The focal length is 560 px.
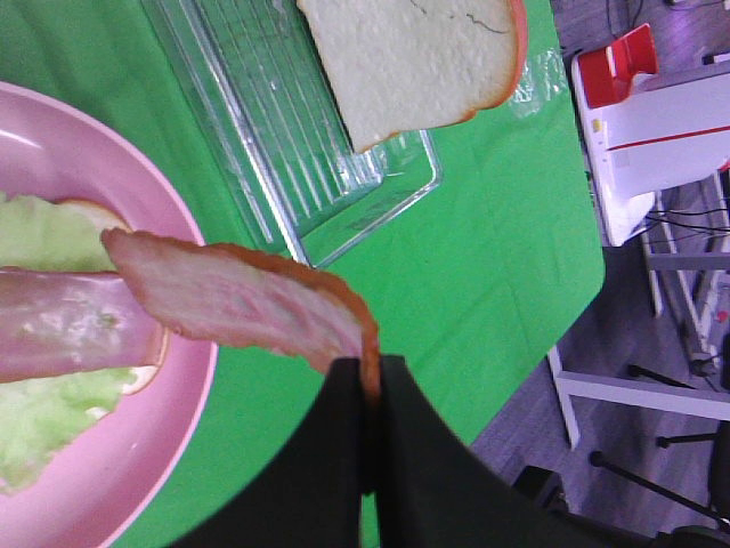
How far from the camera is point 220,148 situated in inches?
12.57

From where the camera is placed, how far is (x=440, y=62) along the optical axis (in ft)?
1.051

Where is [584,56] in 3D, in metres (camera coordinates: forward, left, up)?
(1.454, -0.569, 0.493)

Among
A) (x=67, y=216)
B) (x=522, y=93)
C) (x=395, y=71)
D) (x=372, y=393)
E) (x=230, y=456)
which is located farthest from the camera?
(x=522, y=93)

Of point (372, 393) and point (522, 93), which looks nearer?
point (372, 393)

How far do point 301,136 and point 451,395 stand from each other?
0.243m

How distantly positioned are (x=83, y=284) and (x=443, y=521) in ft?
0.691

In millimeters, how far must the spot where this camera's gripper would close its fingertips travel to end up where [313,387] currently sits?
248

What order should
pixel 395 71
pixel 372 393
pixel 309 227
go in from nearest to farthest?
pixel 372 393
pixel 395 71
pixel 309 227

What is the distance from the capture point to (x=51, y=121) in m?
0.237

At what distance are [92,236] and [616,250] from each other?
2434 mm

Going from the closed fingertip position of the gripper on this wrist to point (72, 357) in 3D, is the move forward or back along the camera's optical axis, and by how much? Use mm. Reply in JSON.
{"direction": "forward", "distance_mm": 112}

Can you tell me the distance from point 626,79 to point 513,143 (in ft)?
3.803

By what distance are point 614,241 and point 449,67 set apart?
59.32 inches

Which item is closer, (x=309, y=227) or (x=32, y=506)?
(x=32, y=506)

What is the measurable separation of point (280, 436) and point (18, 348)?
16.6 cm

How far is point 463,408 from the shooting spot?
470 millimetres

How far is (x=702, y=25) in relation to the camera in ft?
9.982

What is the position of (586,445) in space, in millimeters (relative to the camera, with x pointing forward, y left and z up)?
(2251, -890, -780)

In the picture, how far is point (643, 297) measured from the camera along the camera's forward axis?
2573mm

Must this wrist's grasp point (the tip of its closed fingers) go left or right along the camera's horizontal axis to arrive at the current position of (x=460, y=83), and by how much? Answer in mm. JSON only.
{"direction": "right", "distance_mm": 55}

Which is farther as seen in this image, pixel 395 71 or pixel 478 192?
pixel 478 192

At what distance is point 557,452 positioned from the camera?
209.9 centimetres

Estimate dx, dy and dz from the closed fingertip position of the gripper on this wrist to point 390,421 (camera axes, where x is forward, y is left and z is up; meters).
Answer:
(-0.031, -0.005, 0.004)

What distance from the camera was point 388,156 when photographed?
0.411 meters

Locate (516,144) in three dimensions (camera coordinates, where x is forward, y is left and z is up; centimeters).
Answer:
(53.5, -14.6, 9.9)

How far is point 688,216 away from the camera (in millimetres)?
2715
